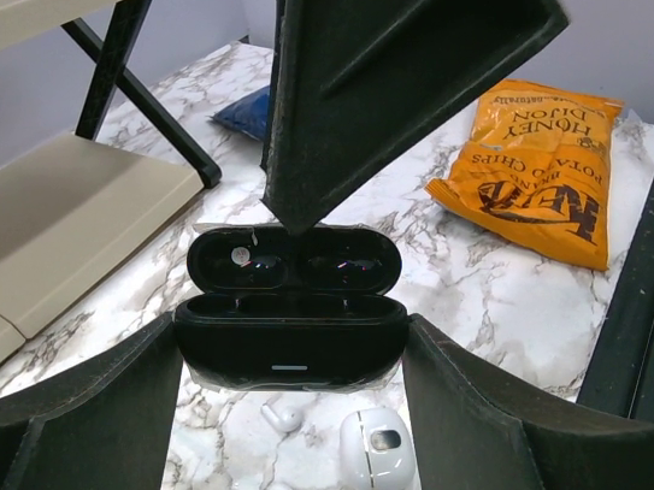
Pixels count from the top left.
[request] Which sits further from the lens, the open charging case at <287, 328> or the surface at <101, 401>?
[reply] The open charging case at <287, 328>.
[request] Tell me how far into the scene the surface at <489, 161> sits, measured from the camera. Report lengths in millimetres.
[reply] 493 mm.
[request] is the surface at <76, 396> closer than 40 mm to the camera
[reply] No.
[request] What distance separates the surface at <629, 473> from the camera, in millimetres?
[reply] 48 mm.
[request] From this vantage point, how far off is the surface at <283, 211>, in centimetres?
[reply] 12.3 cm.
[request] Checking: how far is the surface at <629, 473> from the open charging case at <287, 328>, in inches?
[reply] 3.5 in.
